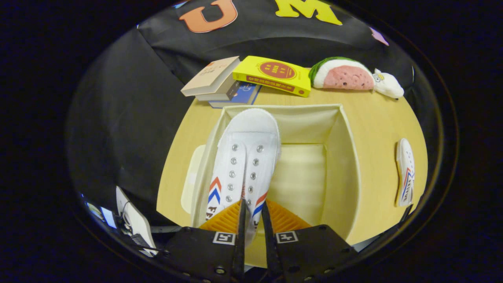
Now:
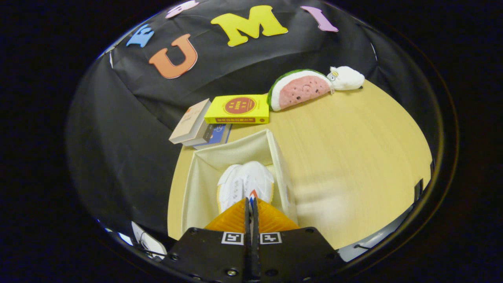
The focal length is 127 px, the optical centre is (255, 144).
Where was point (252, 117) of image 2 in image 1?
[291, 86]
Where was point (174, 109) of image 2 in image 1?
[192, 63]
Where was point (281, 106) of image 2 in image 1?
[325, 85]
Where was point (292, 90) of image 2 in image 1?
[341, 74]
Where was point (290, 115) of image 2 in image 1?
[332, 97]
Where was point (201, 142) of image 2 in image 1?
[221, 98]
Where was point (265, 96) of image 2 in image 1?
[308, 70]
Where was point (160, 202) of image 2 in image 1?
[153, 163]
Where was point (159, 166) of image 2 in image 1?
[160, 122]
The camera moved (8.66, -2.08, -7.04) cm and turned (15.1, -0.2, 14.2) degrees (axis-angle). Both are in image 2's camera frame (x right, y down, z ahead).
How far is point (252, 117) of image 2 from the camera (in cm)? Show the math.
Same point in image 1: (291, 86)
Lens distortion: too large to triangulate
Depth: about 46.8 cm
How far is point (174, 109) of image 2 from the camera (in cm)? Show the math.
Same point in image 1: (192, 63)
Lens distortion: too large to triangulate
Depth: about 74.9 cm
